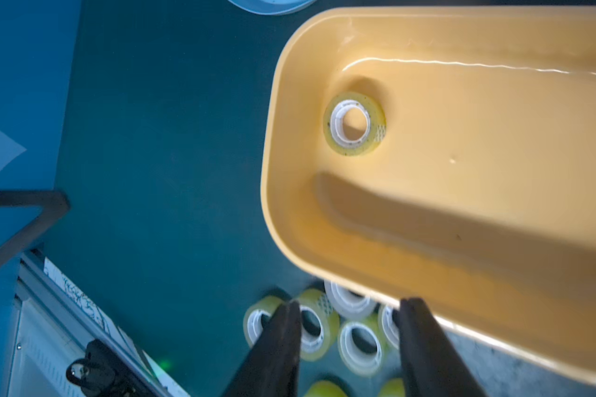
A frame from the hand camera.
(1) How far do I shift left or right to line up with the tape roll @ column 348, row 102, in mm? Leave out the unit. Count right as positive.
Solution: 4
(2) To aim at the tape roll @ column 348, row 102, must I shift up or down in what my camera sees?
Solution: up
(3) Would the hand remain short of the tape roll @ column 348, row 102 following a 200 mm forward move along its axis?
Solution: no
